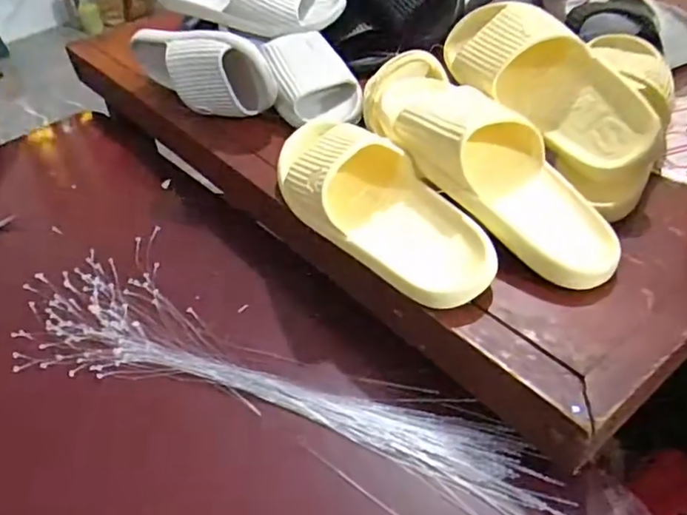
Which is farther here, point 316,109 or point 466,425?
point 316,109

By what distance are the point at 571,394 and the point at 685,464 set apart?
629 mm

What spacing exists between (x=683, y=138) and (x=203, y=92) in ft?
1.809

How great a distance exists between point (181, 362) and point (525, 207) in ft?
1.146

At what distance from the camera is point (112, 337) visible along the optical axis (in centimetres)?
59.1

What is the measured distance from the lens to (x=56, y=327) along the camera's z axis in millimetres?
612

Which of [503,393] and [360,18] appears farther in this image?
[360,18]

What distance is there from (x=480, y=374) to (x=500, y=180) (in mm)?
172

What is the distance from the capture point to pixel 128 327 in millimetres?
599

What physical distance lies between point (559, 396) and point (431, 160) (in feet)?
0.764

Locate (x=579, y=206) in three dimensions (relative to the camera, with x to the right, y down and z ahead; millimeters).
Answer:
(207, -45, 513)

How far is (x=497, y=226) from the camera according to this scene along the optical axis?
1.640 feet

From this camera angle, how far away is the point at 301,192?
21.77 inches

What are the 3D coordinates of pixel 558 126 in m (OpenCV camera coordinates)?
(0.212, -0.130, 0.576)

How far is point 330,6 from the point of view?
0.779 meters

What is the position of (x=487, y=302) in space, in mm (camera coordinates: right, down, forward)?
(120, 37, 488)

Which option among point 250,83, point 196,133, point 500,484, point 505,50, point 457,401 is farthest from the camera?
point 196,133

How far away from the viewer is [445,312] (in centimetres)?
48.1

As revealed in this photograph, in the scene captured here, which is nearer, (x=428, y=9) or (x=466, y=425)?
(x=466, y=425)

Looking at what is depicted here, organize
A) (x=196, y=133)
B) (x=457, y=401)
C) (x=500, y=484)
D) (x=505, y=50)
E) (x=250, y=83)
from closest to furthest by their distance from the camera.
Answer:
(x=500, y=484), (x=457, y=401), (x=505, y=50), (x=250, y=83), (x=196, y=133)

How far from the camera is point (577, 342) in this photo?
452 millimetres

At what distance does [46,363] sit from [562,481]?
485mm

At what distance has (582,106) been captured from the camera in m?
0.563
